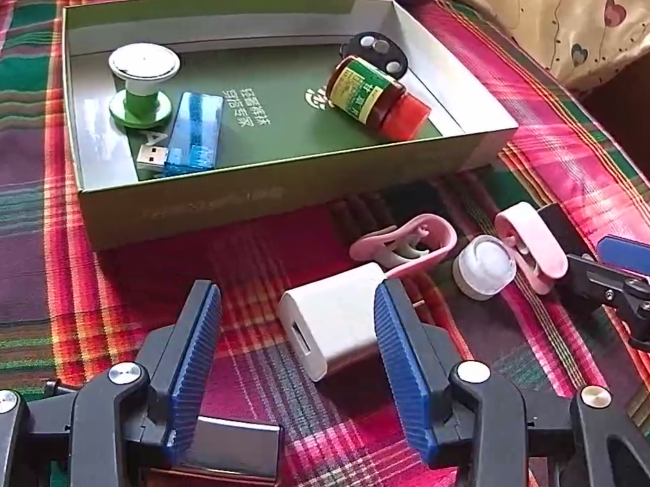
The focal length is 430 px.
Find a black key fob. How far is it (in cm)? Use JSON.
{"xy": [378, 50], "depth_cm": 26.9}
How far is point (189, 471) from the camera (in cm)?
10.4
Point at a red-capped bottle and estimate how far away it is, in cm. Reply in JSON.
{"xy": [374, 95], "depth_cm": 22.5}
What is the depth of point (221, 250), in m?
0.17
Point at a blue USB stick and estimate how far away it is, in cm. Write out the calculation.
Pixel: (191, 133)
Edges: (171, 132), (218, 139)
Size in the image = √((218 - 171)² + (139 - 132)²) = 48 px
Real size ≈ 2.1 cm
Depth = focal length × real size / size in the image = 430 × 2.1 / 48 = 18.8 cm
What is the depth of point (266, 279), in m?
0.17
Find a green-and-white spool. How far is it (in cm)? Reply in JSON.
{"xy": [142, 81], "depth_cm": 17.9}
